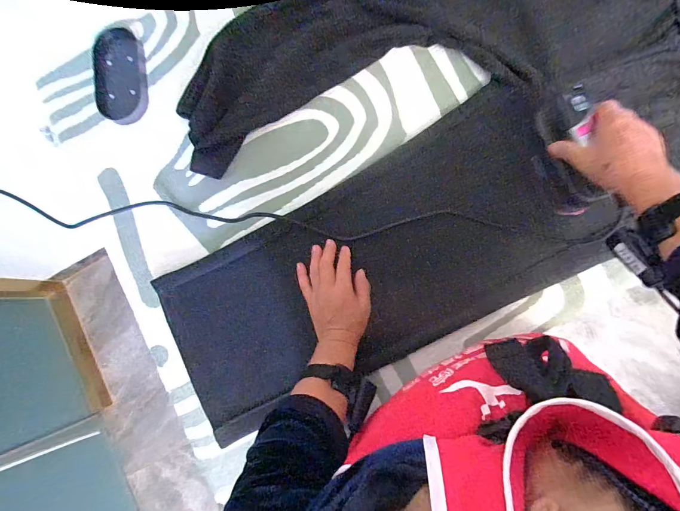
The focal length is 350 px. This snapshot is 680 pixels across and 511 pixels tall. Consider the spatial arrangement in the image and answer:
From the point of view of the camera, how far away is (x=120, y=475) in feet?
3.856

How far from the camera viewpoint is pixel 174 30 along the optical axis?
613mm

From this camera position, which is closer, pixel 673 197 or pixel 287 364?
pixel 673 197

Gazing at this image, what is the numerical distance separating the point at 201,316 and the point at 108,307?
3.118 feet

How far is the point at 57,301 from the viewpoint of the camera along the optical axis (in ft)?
4.153

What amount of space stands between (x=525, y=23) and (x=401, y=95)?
0.209 meters

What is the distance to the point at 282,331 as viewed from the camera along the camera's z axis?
1.842ft

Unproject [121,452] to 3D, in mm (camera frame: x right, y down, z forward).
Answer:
(-730, 656, 1164)

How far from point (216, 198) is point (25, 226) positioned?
1.091 m

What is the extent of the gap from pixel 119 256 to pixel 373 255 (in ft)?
1.361

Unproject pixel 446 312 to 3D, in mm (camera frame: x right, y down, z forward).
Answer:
(164, 88, 537)

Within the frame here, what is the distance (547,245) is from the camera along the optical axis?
1.687ft

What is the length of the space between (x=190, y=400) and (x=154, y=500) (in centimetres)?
89.5

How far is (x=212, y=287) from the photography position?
21.46 inches

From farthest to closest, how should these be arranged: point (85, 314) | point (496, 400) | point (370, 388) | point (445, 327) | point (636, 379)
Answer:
point (85, 314)
point (636, 379)
point (445, 327)
point (370, 388)
point (496, 400)

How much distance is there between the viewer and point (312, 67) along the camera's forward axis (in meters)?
0.572

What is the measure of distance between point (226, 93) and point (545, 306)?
0.586m

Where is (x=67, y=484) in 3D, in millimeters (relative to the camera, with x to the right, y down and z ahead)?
(-838, 702, 1069)

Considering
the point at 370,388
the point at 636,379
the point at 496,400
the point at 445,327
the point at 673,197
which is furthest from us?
the point at 636,379

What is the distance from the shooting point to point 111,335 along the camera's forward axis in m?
1.242

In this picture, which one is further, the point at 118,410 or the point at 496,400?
the point at 118,410

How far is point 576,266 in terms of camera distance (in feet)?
1.644

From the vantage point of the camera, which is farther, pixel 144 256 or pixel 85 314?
pixel 85 314
